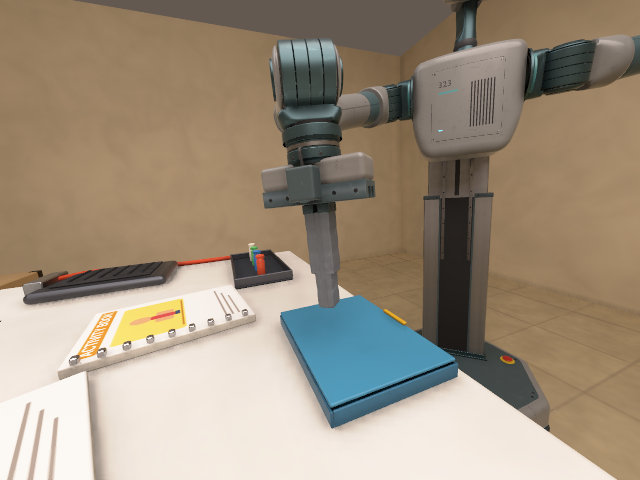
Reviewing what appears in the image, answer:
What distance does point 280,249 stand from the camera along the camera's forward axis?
11.030ft

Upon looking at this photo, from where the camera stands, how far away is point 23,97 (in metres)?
2.29

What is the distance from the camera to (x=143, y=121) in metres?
2.64

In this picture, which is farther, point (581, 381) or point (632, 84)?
point (632, 84)

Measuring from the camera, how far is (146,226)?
277.4 centimetres

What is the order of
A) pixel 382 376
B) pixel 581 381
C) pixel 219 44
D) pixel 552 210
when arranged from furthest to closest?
pixel 219 44
pixel 552 210
pixel 581 381
pixel 382 376

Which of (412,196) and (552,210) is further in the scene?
(412,196)

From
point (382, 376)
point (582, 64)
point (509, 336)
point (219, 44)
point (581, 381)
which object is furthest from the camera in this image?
point (219, 44)

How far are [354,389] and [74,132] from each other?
11.502ft

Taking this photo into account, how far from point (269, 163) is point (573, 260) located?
3.16m

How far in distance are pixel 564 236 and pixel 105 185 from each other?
4.35 m

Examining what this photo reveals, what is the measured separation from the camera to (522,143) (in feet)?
7.58

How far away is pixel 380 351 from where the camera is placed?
30.5 cm

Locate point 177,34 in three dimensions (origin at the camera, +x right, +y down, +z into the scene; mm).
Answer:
(-1509, -2176, 2643)

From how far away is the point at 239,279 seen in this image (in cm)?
62.1

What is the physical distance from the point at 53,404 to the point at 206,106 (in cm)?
322.7

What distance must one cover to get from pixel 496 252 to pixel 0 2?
16.926ft

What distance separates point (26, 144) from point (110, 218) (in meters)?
0.91

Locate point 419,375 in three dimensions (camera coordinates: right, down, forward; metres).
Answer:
(0.115, 0.157, 0.289)

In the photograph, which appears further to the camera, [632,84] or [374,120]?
[632,84]

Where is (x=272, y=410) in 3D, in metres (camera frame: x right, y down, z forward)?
(-0.049, 0.176, 0.258)

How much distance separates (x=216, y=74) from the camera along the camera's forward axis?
2.82 m

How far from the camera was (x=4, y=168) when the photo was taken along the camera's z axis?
2.31m
